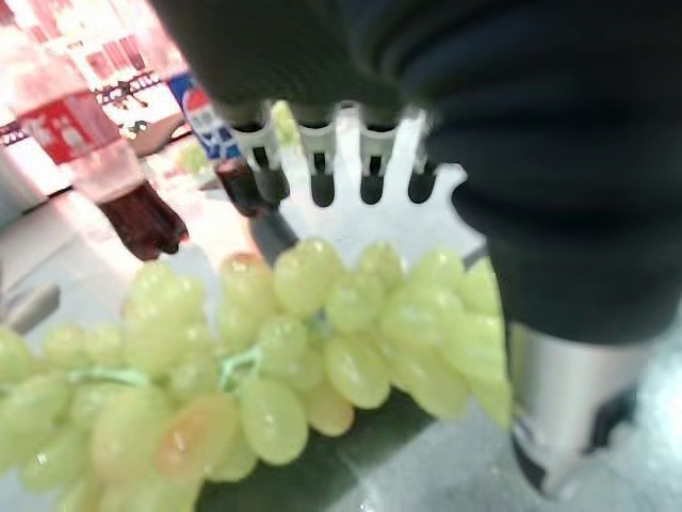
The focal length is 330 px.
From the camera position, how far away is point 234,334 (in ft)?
0.46

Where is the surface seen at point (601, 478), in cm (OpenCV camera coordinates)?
(8.3, 6.6, 11.0)

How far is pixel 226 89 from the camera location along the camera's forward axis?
0.09 m

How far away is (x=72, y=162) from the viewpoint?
275mm

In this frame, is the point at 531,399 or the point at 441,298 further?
the point at 441,298

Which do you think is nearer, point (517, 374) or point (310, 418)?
point (517, 374)

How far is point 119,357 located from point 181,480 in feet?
0.23

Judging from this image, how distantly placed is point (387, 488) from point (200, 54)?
14.6cm

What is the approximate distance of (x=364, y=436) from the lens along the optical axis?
0.14 m

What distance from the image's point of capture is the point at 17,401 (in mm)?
133

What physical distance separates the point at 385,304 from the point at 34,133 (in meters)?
0.32

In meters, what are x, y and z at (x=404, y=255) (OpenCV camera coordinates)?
(0.039, -0.016, 0.234)

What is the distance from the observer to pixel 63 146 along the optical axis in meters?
0.27

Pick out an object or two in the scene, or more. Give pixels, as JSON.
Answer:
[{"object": "grapes", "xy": [266, 363]}]

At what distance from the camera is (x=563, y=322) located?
56mm

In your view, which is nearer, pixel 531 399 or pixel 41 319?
pixel 531 399

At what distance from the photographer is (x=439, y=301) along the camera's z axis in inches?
5.15

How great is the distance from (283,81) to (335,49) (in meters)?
0.02
